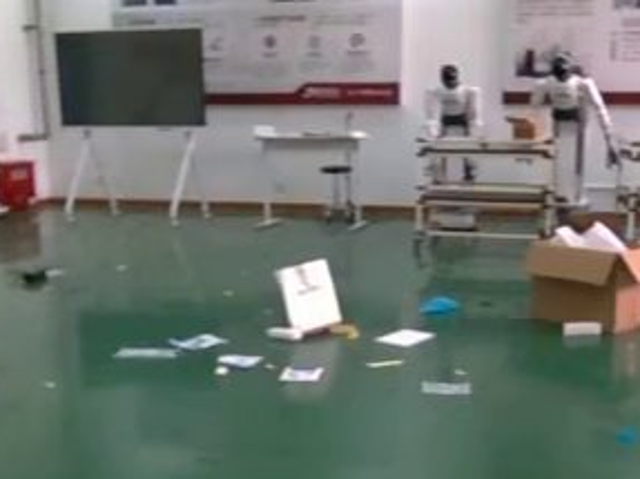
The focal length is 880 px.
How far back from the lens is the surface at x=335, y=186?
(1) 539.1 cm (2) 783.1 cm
(2) 783.1 cm
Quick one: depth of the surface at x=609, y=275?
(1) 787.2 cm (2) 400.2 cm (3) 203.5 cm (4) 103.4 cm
(2) 400.2 cm
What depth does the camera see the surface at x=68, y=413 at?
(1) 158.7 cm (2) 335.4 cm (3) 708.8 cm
(2) 335.4 cm
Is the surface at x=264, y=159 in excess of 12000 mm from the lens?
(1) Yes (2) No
(2) No
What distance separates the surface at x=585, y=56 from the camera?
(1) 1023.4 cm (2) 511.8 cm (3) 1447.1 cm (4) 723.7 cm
(4) 723.7 cm
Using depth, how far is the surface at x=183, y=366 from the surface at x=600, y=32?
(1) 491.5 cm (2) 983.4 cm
(1) 491.5 cm
